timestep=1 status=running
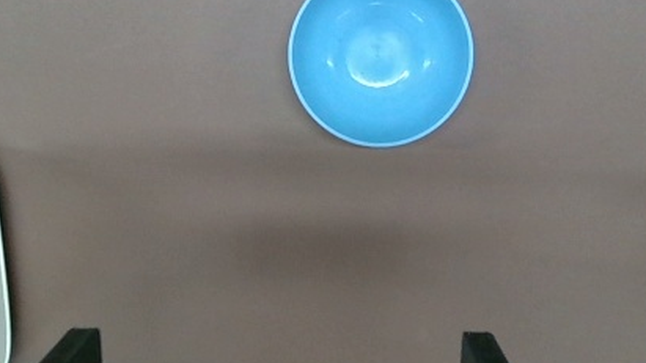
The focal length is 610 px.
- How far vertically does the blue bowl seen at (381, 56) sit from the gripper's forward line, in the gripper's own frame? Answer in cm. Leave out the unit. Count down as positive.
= -8.1
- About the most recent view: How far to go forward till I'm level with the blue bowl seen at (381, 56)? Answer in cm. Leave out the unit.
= 33.3
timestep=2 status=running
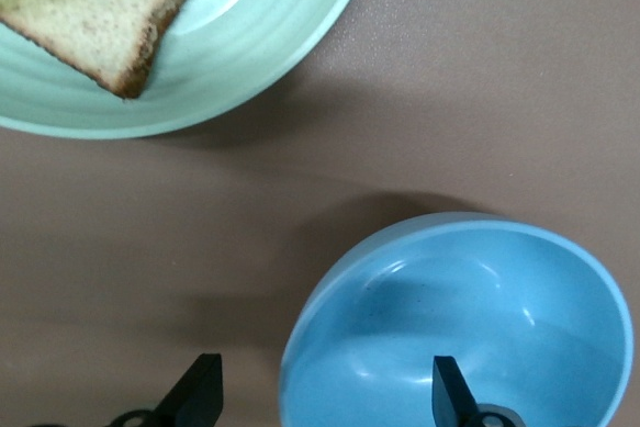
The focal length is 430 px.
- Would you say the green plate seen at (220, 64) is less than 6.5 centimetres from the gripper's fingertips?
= No.
